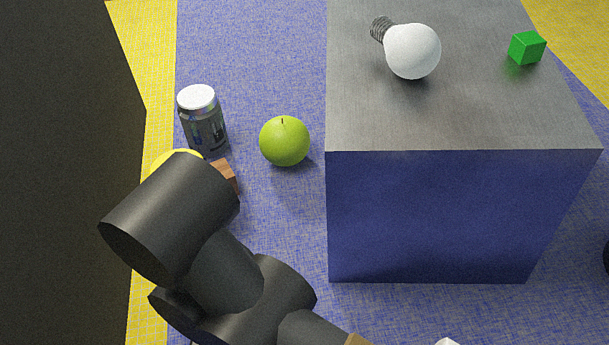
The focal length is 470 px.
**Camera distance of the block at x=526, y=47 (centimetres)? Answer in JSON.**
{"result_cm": 46.3}

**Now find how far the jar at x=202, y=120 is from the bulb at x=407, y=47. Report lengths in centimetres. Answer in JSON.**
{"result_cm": 34.4}

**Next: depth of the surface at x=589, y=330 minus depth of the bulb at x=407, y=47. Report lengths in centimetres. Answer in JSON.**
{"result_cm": 8.5}

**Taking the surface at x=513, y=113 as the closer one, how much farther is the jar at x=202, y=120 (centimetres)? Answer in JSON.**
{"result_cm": 24.5}

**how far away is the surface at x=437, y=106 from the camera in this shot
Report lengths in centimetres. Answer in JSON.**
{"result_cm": 44.2}

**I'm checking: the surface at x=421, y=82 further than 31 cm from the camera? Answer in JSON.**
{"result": true}

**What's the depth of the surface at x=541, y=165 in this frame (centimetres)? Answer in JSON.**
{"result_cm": 41.2}

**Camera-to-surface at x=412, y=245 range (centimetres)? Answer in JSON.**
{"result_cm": 51.1}

